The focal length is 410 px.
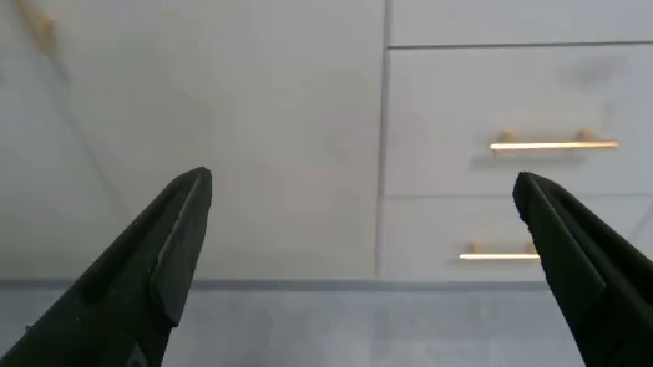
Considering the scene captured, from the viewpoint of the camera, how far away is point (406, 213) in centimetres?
69.6

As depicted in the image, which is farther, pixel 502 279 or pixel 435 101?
pixel 502 279

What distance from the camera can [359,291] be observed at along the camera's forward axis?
80.2cm

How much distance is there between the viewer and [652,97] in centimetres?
52.8

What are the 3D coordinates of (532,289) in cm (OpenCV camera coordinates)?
(41.3, 21.2, 80.4)

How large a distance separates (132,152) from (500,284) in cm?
70.8

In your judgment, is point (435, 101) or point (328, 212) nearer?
point (435, 101)

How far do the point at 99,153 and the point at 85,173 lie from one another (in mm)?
53

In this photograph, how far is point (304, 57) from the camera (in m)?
0.48

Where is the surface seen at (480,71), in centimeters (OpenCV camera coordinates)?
(18.5, -13.4, 48.9)

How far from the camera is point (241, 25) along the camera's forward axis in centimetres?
45.1

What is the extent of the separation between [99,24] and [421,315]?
681 millimetres

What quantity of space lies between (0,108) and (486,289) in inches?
33.13

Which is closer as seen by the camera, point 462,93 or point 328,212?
point 462,93

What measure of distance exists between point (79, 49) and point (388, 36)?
0.35 meters

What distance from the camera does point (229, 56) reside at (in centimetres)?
48.1

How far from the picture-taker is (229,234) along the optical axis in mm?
743

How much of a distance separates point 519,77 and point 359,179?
10.31 inches

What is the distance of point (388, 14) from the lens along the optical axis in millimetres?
436

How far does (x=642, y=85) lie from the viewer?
0.51 meters

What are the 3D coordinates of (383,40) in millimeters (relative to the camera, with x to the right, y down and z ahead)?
(63, -159, 457)
